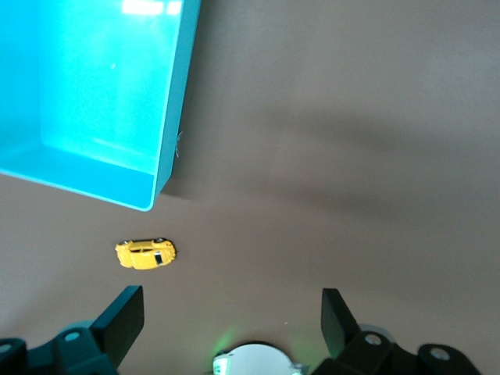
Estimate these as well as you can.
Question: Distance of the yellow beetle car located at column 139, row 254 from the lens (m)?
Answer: 0.526

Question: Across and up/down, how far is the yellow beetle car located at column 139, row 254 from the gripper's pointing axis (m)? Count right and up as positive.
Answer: -0.187, -0.080

